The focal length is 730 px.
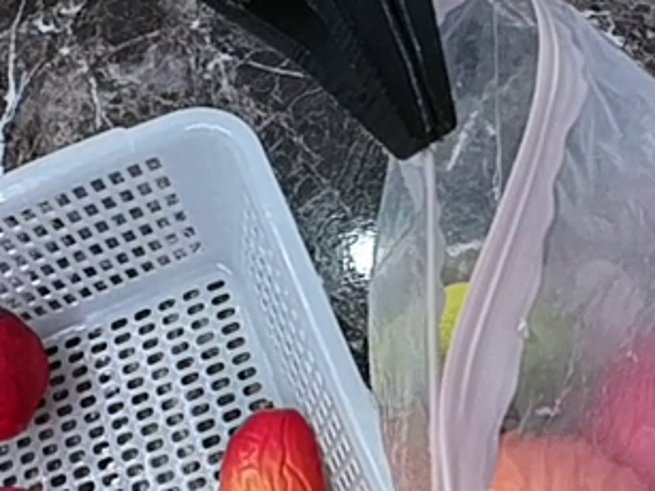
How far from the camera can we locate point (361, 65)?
13.6cm

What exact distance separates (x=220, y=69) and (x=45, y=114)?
0.437 ft

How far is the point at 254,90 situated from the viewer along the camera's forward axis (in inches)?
19.21

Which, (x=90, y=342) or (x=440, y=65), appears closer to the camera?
(x=440, y=65)

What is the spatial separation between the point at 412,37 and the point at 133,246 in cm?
29.7

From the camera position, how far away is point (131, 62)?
511 millimetres

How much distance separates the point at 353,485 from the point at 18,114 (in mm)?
365

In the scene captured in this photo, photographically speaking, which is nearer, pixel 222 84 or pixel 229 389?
pixel 229 389

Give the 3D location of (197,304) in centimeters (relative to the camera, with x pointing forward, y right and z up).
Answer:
(42.0, -7.6, -3.4)

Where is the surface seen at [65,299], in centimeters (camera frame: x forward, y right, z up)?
(41.2, -15.4, -3.2)

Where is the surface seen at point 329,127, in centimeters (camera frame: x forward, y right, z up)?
(47.0, 0.1, 7.6)

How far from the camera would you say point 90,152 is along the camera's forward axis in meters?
0.351

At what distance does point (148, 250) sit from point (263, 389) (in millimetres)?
99

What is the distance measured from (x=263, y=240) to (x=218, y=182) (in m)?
0.049

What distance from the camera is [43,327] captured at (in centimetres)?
41.6

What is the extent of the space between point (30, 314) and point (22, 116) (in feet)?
0.556

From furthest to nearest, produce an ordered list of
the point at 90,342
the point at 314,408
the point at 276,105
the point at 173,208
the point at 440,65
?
1. the point at 276,105
2. the point at 90,342
3. the point at 173,208
4. the point at 314,408
5. the point at 440,65

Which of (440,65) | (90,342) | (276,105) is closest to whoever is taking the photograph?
(440,65)

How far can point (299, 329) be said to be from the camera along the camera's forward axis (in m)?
0.328

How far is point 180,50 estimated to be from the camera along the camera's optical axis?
510mm

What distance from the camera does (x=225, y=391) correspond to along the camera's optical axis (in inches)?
15.59

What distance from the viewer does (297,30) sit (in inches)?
6.11
